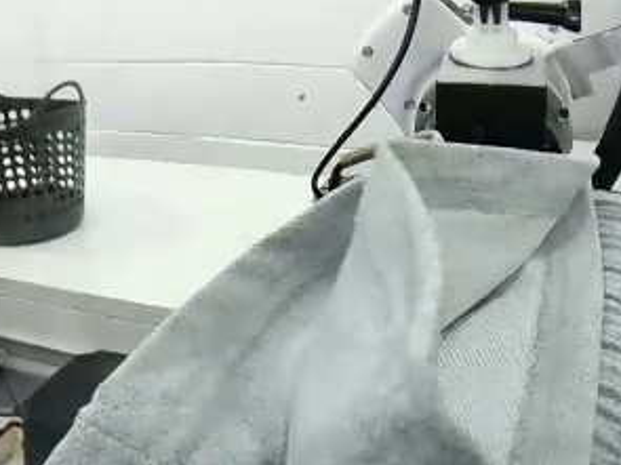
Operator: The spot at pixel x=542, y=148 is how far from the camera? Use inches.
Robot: Approximately 13.2 in.
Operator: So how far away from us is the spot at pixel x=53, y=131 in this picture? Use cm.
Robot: I'd say 109.2 cm.
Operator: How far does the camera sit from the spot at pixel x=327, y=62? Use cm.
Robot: I'd say 178.8 cm.
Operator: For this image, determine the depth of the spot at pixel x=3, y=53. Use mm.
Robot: Its depth is about 2002 mm.
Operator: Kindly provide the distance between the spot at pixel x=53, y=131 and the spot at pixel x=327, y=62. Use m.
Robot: ~0.852 m
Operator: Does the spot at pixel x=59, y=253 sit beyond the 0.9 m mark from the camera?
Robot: Yes
